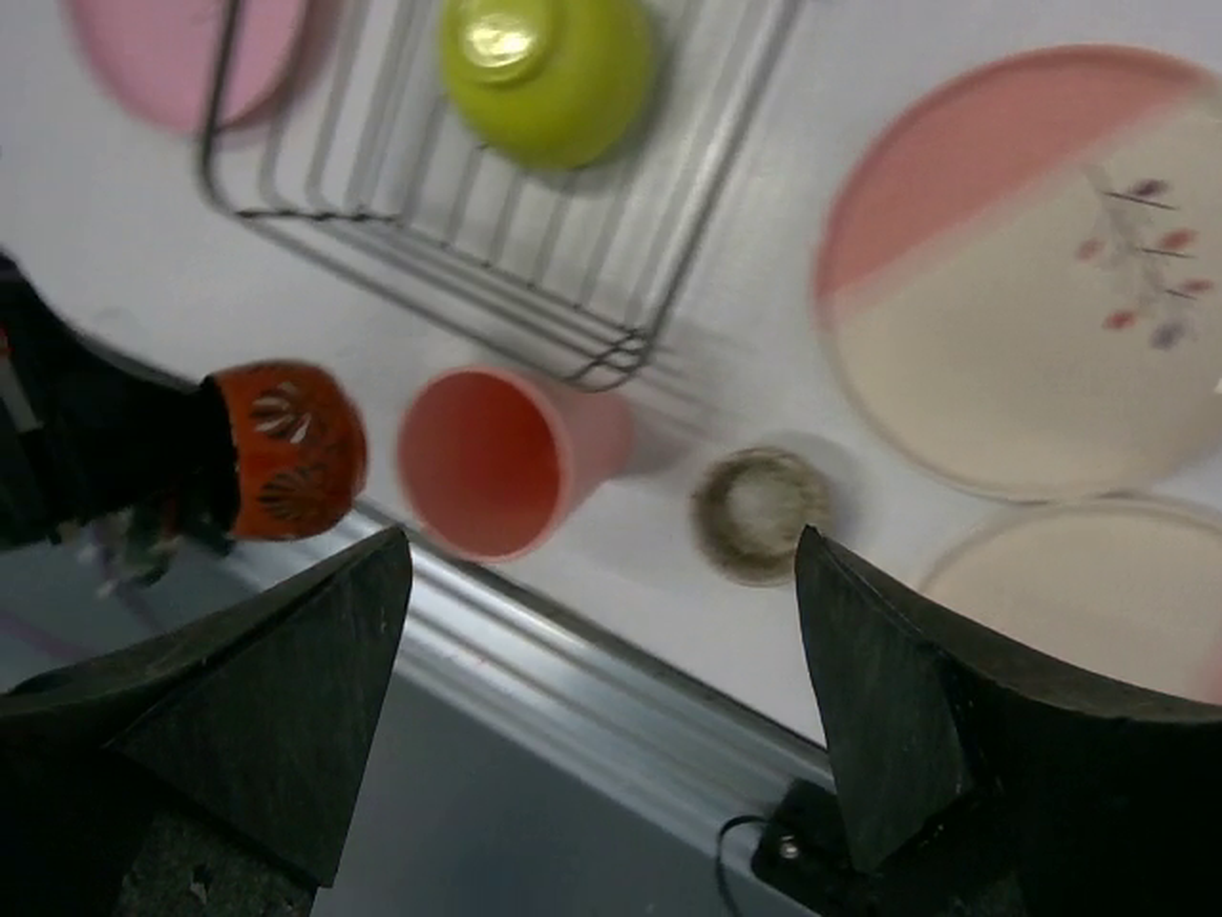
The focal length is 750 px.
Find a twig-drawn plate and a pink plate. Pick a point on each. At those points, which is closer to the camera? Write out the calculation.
Twig-drawn plate: at (1020, 266), depth: about 36.1 cm
Pink plate: at (149, 48), depth: about 49.2 cm
Comparison: 36.1 < 49.2
Answer: twig-drawn plate
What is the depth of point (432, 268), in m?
0.462
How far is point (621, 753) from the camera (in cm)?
47.3
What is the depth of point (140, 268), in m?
0.533
